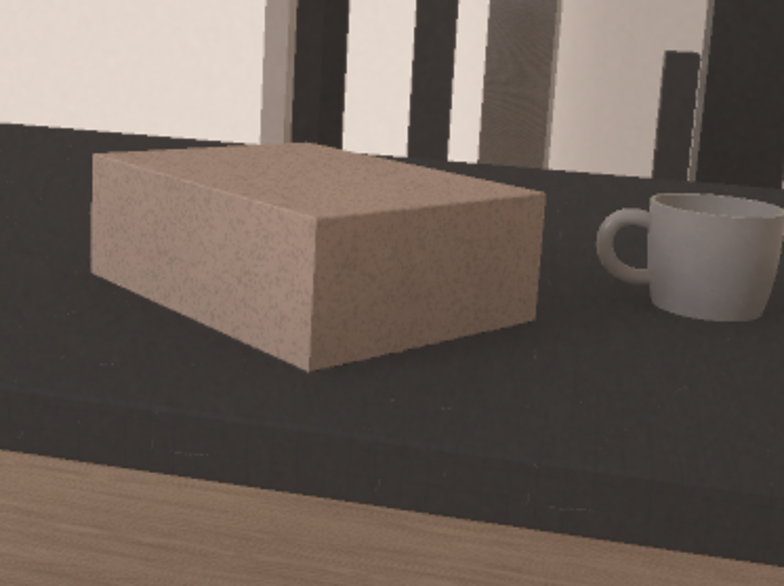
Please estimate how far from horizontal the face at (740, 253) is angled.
87°.
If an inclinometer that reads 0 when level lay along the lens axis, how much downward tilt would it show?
15°.
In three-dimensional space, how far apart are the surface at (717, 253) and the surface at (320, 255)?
250 millimeters.
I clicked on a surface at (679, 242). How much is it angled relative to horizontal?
88°.
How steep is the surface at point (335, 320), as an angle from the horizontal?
90°.
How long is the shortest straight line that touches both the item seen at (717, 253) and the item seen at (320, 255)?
68 millimeters.
